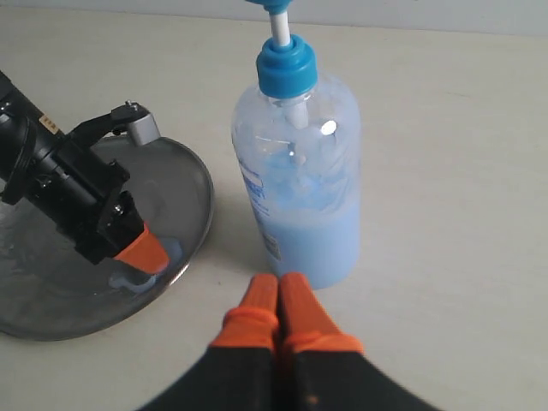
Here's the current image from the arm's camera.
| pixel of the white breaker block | Not in the image. |
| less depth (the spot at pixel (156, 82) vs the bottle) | bottle |
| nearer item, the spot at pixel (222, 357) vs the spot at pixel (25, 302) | spot at pixel (222, 357) |
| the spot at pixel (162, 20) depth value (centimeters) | 74.3 |
